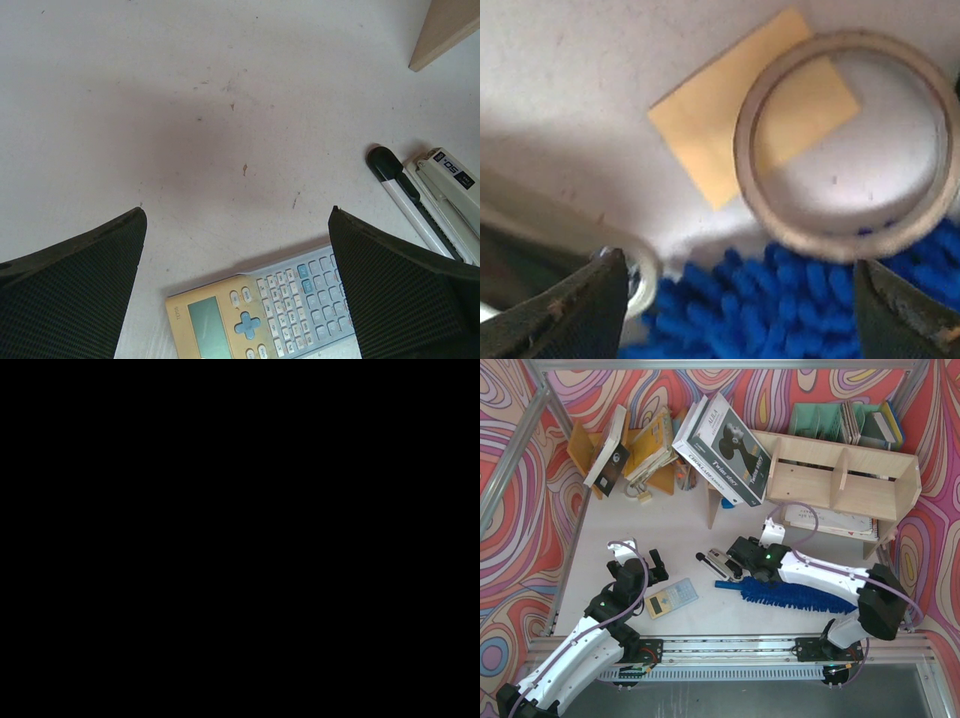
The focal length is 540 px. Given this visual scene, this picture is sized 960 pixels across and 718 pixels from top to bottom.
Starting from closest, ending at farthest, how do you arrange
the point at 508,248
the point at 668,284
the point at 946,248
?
the point at 508,248 → the point at 946,248 → the point at 668,284

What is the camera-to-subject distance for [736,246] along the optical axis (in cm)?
23.9

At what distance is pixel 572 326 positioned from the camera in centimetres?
10.3

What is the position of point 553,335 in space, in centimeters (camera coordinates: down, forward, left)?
(2.7, 9.4, 2.9)

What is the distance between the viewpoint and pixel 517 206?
0.794ft

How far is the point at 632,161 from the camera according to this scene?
0.791 feet

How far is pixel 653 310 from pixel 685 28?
0.409 ft

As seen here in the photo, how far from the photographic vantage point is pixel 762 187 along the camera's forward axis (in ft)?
0.757

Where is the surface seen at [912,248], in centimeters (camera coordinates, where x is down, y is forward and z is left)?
(2.9, 21.8, -8.0)

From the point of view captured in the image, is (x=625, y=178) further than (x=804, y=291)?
Yes

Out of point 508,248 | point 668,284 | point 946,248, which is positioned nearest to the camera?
point 508,248

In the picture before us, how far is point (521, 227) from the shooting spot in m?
0.209

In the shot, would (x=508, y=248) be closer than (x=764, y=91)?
Yes

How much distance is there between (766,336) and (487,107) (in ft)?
0.518

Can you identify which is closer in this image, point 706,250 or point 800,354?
point 800,354

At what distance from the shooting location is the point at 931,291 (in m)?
0.208

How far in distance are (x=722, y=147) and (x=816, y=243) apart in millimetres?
57

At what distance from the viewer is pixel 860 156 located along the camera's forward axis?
0.751 feet

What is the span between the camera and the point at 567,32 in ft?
0.788

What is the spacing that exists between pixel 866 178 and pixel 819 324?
2.61 inches

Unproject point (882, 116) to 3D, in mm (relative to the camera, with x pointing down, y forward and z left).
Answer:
(-26, 226, -69)

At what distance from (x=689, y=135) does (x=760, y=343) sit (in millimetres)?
91

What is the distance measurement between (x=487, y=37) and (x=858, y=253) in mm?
186
